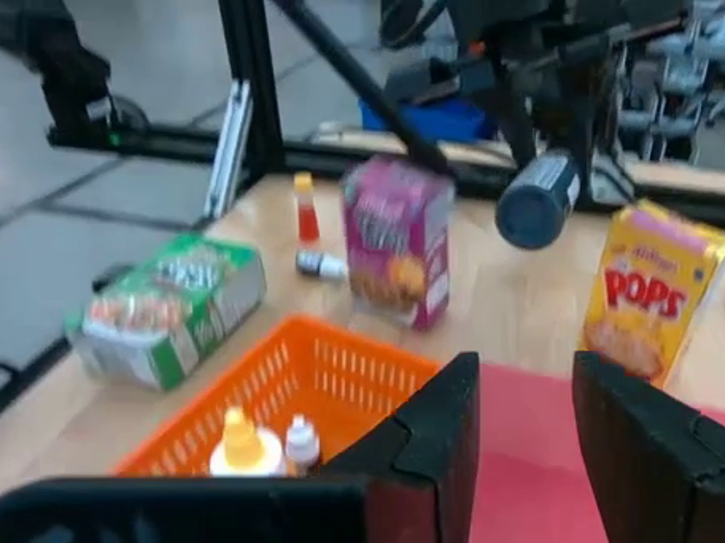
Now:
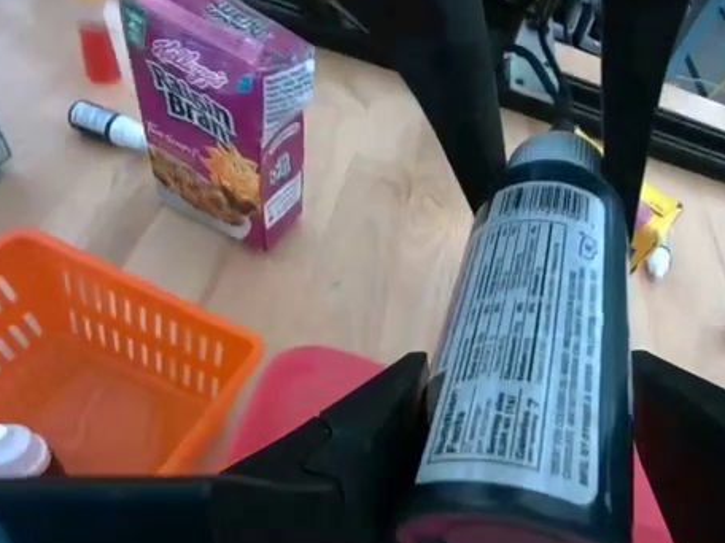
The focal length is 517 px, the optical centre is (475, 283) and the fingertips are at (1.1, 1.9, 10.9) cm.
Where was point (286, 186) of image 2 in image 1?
[440, 279]
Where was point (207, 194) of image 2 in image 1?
[387, 294]
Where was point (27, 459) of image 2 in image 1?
[311, 447]
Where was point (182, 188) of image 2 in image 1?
[370, 294]
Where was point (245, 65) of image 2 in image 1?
[413, 202]
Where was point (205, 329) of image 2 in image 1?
[404, 364]
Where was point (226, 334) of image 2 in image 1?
[418, 364]
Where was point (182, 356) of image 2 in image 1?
[386, 390]
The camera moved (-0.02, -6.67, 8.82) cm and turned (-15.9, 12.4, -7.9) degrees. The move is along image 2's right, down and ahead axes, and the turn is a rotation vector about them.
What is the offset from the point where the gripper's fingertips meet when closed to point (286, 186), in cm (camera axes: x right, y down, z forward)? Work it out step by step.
Match in image 1: (440, 279)
Lens distortion: small
Without the rotation = (440, 279) rotated by (15.9, -12.4, 7.9) degrees = (331, 115)
Shift in y = 115 - 186 = -71 px
Pixels from centre = 115 - 283 = -168 px
Depth = (focal length * move down - pixels from centre * move ahead) / shift = (517 * (-6.67) - (-168) * 8.82) / (-71) = (-3448.39 - (-1481.76)) / (-71) = -1966.63 / (-71) = 27.7 cm
Right of the camera = (x - centre x) * depth / focal length = (286 - 475) * 27.7 / 517 = -10.1 cm
Down from the camera = (y - centre y) * depth / focal length = (186 - 283) * 27.7 / 517 = -5.2 cm
Offset = (right, down, depth) - fingertips = (-10.1, -5.2, 27.7) - (1.1, 1.9, 10.9) = (-11.2, -7.1, 16.8) cm
Between the fingers? no
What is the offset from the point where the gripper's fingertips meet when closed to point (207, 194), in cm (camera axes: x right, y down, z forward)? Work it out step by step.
Match in image 1: (387, 294)
Lens distortion: small
Without the rotation = (387, 294) rotated by (15.9, -12.4, 7.9) degrees = (269, 121)
Shift in y = 121 - 194 = -73 px
Pixels from centre = 121 - 283 = -162 px
Depth = (focal length * move down - pixels from centre * move ahead) / shift = (517 * (-6.67) - (-162) * 8.82) / (-73) = (-3448.39 - (-1428.84)) / (-73) = -2019.55 / (-73) = 27.7 cm
Right of the camera = (x - centre x) * depth / focal length = (207 - 475) * 27.7 / 517 = -14.4 cm
Down from the camera = (y - centre y) * depth / focal length = (194 - 283) * 27.7 / 517 = -4.8 cm
Offset = (right, down, depth) - fingertips = (-14.4, -4.8, 27.7) - (1.1, 1.9, 10.9) = (-15.5, -6.7, 16.8) cm
Between the fingers? no
